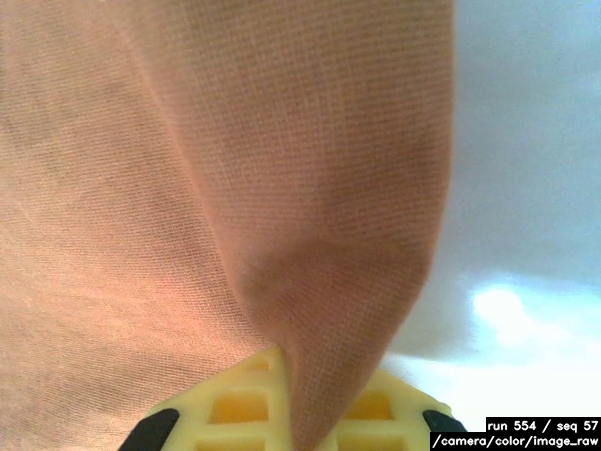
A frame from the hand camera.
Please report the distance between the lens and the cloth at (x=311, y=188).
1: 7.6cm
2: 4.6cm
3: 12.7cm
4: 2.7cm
1
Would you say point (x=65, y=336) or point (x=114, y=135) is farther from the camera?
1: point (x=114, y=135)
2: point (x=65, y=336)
2
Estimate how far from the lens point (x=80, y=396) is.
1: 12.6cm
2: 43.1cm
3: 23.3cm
1
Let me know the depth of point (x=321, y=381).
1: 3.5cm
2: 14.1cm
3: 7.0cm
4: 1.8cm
3
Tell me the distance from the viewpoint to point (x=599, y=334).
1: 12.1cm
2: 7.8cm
2
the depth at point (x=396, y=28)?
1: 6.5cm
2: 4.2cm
1
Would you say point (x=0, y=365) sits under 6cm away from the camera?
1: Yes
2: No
2
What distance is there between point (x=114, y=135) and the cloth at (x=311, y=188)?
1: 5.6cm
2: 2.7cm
1
